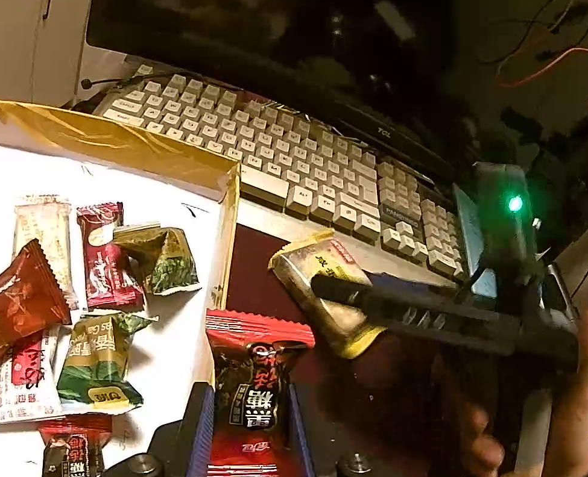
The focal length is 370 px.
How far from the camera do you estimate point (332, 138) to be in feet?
1.321

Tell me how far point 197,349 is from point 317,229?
0.172 meters

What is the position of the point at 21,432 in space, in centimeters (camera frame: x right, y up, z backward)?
(-12.8, -8.7, -12.3)

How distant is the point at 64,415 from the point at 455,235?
1.400 ft

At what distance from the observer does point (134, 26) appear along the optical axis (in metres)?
0.329

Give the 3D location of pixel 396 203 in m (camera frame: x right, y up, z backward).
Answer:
(0.114, 0.041, -0.405)

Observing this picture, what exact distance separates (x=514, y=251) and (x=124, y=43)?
407 millimetres

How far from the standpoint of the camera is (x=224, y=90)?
1.231ft

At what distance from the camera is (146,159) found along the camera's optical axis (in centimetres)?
27.7

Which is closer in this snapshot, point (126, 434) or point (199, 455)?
point (199, 455)

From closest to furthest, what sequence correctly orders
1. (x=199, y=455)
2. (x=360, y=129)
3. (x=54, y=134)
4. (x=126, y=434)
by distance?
(x=199, y=455) < (x=126, y=434) < (x=54, y=134) < (x=360, y=129)

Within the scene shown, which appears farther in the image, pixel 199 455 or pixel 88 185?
pixel 88 185

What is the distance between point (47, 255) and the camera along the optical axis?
18.8cm

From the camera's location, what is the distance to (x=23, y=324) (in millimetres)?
139

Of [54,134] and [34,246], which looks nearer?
[34,246]

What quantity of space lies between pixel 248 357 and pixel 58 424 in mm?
105

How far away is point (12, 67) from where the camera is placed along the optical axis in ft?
2.938

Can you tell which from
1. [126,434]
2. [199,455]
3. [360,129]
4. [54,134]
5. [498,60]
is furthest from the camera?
[360,129]

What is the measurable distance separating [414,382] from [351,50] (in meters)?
0.322

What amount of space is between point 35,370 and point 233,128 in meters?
0.274

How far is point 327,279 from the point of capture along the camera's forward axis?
0.235 m

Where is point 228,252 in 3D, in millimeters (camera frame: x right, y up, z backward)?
(-38, -8, -215)

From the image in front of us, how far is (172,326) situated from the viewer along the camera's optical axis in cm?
20.8
